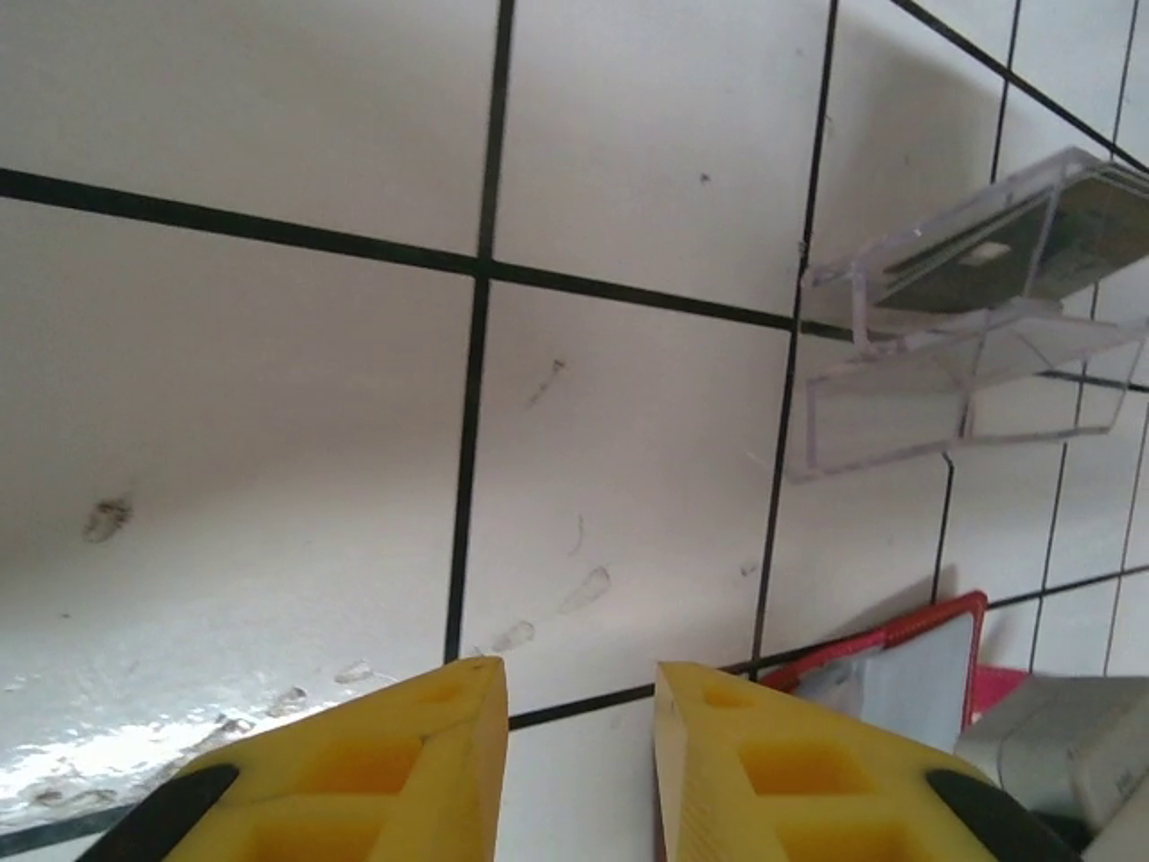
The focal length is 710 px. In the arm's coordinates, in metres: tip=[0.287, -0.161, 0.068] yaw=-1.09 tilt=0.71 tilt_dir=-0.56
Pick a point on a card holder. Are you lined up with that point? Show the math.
Card holder: at (898, 674)
Going straight down, the gripper lands at: (400, 576)
Offset right in the picture ≈ 0.175 m
Offset up in the picture ≈ -0.067 m
Picture right, in the arm's axes = (cos(yaw), sin(yaw)) = (cos(-1.09), sin(-1.09)) = (0.462, -0.887)
Picture up, in the arm's axes = (-sin(yaw), cos(yaw)) = (0.887, 0.462)
Move = offset right × picture right + offset up × picture up = 0.175 × (0.462, -0.887) + (-0.067) × (0.887, 0.462) = (0.021, -0.186) m
Goal = tip + move = (0.287, -0.161) + (0.021, -0.186) = (0.308, -0.347) m
Distance to move = √(0.021² + (-0.186)²) = 0.187 m
Lined up (within 0.02 m)? 0.187 ≥ 0.02, so no
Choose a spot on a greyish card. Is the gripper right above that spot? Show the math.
Greyish card: at (1006, 252)
Going straight down, the gripper lands at: (400, 576)
Offset right in the picture ≈ 0.138 m
Offset up in the picture ≈ 0.069 m
Picture right, in the arm's axes = (cos(yaw), sin(yaw)) = (cos(-1.09), sin(-1.09)) = (0.462, -0.887)
Picture up, in the arm's axes = (-sin(yaw), cos(yaw)) = (0.887, 0.462)
Move = offset right × picture right + offset up × picture up = 0.138 × (0.462, -0.887) + 0.069 × (0.887, 0.462) = (0.125, -0.091) m
Goal = tip + move = (0.287, -0.161) + (0.125, -0.091) = (0.412, -0.252) m
Distance to move = √(0.125² + (-0.091)²) = 0.155 m
Lined up (within 0.02 m)? 0.155 ≥ 0.02, so no
